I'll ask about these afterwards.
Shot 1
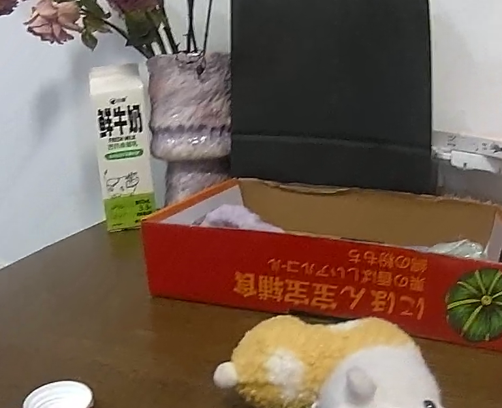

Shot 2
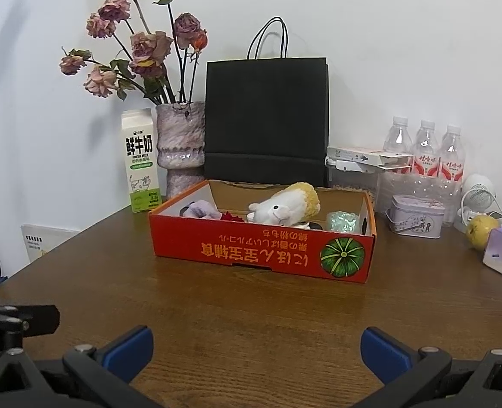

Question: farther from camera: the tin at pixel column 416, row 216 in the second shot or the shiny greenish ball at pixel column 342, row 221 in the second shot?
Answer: tin

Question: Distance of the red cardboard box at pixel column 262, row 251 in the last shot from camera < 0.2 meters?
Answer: No

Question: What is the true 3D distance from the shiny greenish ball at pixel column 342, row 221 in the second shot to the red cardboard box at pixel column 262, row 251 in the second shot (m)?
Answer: 0.137

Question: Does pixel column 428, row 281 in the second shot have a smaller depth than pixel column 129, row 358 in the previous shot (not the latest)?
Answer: No

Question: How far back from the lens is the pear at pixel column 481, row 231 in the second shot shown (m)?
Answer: 0.467

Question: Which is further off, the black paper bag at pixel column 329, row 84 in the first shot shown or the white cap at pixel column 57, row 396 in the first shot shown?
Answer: black paper bag

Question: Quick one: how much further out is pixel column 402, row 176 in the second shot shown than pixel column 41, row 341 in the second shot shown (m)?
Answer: 0.332

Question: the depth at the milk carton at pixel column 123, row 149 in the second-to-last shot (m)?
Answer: 0.634

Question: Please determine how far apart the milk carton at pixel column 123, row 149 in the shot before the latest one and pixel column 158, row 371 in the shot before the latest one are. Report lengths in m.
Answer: 0.397

